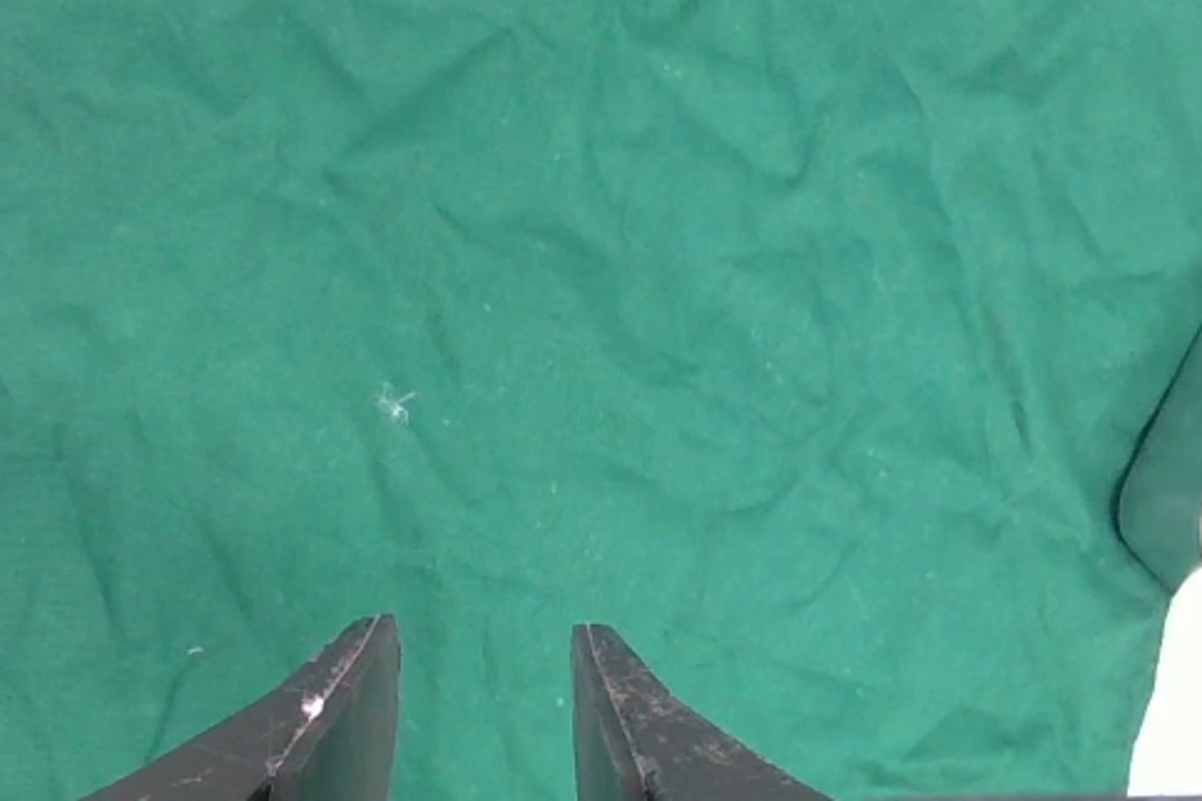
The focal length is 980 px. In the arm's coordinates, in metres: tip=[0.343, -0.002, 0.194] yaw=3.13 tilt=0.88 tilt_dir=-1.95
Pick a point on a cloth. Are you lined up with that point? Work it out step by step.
Cloth: pixel (780, 257)
Spot straight below the gripper: (281, 537)
Error right in the picture ≈ 0.191 m
Error up in the picture ≈ 0.100 m
Picture right, in the arm's axes = (cos(yaw), sin(yaw)) = (cos(3.13), sin(3.13)) = (-1.000, 0.012)
Picture up, in the arm's axes = (-sin(yaw), cos(yaw)) = (-0.012, -1.000)
Move = error right × picture right + error up × picture up = 0.191 × (-1.000, 0.012) + 0.100 × (-0.012, -1.000) = (-0.192, -0.098) m
New position = tip + move = (0.343, -0.002) + (-0.192, -0.098) = (0.151, -0.100) m
Length of the move = √((-0.192)² + (-0.098)²) = 0.216 m
Lined up (within 0.02 m)? 0.216 ≥ 0.02, so no
